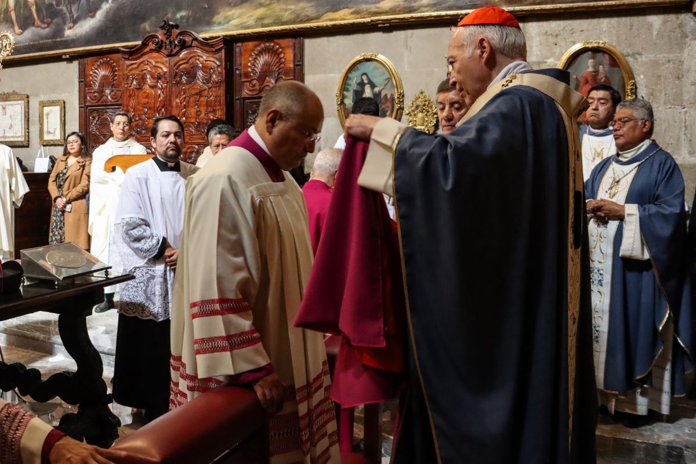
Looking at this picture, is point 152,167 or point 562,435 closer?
point 562,435

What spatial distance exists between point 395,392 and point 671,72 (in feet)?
19.9

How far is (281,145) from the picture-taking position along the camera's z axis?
2.18 metres

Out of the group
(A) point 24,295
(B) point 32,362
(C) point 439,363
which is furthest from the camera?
(B) point 32,362

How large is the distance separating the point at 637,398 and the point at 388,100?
15.4 ft

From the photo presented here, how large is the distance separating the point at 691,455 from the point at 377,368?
297 cm

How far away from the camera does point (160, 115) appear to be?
9008 millimetres

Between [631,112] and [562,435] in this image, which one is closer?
[562,435]

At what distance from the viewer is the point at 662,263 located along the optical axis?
3.94 metres

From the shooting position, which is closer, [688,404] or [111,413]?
[111,413]

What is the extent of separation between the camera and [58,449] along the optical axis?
57.6 inches

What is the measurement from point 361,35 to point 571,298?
256 inches

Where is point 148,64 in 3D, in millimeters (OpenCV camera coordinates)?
(-3119, -2620, 8938)

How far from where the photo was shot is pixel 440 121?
3473 millimetres

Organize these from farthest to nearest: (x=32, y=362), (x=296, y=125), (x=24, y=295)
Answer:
1. (x=32, y=362)
2. (x=24, y=295)
3. (x=296, y=125)

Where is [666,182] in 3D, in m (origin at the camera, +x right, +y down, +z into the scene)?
(2.21, -0.34, 3.97)

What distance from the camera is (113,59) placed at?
30.7 ft

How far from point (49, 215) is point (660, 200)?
30.8 ft

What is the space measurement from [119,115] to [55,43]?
450 cm

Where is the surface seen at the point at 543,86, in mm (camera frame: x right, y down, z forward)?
(594, -442, 1731)

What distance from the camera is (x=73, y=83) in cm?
991

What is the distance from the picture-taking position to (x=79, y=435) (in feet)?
10.6

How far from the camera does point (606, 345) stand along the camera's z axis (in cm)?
411
